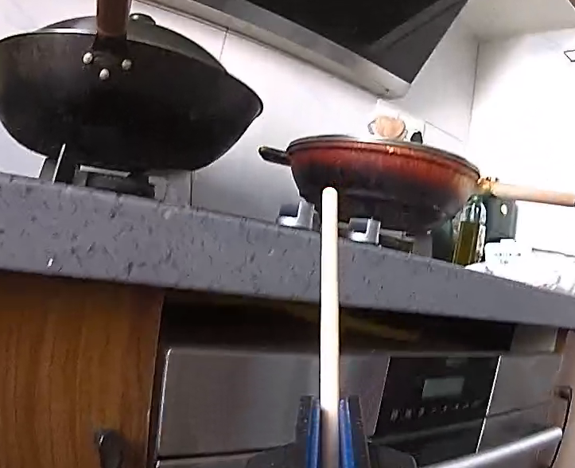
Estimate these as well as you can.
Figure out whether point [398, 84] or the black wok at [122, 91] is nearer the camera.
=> black wok at [122, 91]
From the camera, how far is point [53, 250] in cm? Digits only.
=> 22.0
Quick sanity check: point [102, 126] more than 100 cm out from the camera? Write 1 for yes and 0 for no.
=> 0
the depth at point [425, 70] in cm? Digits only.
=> 122.9
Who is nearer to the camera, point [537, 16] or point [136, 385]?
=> point [136, 385]
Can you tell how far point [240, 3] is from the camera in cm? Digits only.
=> 84.9
